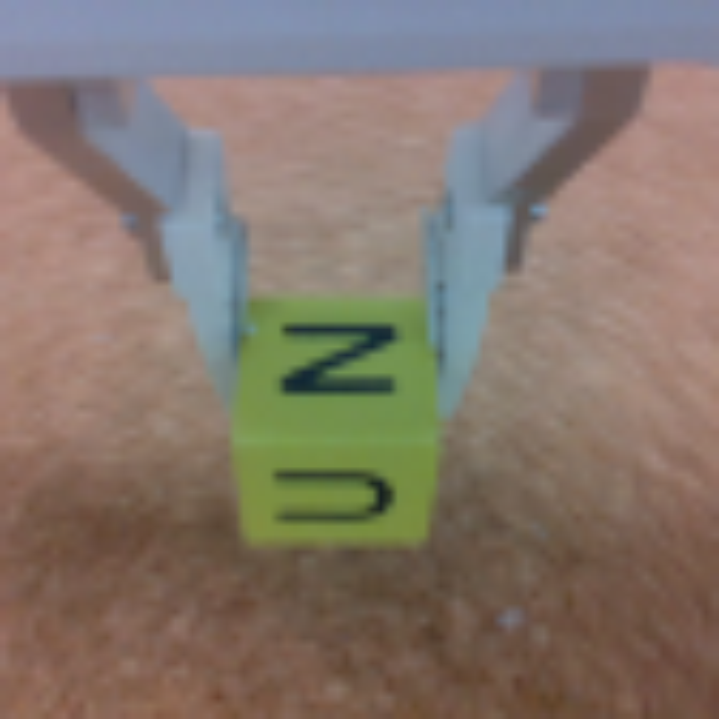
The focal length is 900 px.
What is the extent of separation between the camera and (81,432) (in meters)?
0.217

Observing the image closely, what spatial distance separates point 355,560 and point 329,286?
0.087 meters

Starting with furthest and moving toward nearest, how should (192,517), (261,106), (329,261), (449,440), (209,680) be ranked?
(261,106) → (329,261) → (449,440) → (192,517) → (209,680)

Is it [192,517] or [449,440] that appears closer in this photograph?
[192,517]

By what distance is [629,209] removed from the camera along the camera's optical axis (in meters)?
0.298

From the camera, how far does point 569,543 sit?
0.700 ft

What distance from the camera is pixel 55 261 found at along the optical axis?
253 millimetres

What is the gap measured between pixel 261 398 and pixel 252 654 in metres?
0.058

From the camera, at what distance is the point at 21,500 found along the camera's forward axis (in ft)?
0.670

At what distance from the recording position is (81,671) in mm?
181

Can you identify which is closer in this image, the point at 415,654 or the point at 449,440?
the point at 415,654

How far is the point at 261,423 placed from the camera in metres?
0.164

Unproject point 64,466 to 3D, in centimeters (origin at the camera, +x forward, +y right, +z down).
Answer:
(21.1, -7.1, 2.5)

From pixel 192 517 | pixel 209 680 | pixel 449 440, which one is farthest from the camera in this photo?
pixel 449 440

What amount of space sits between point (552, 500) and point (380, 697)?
6.5cm

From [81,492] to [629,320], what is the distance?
0.159 meters

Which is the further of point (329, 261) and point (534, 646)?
point (329, 261)

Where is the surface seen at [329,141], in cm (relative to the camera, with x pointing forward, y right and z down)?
(30.4, -1.3, -7.4)

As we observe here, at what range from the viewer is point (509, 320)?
25.8 centimetres

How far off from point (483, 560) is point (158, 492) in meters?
0.077

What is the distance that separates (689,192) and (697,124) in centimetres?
4.3

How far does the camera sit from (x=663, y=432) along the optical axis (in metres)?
0.239

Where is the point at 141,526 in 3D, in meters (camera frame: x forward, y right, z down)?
(0.203, -0.051, 0.037)
